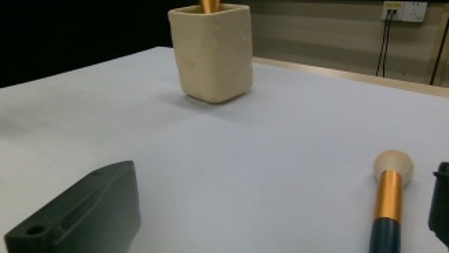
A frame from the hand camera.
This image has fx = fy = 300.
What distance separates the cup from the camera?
The cup sits about 33.4 cm away.
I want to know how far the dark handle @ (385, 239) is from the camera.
Around 17.1 cm.
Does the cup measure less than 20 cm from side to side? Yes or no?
yes
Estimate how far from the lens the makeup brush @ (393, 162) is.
Roughly 22.2 cm.
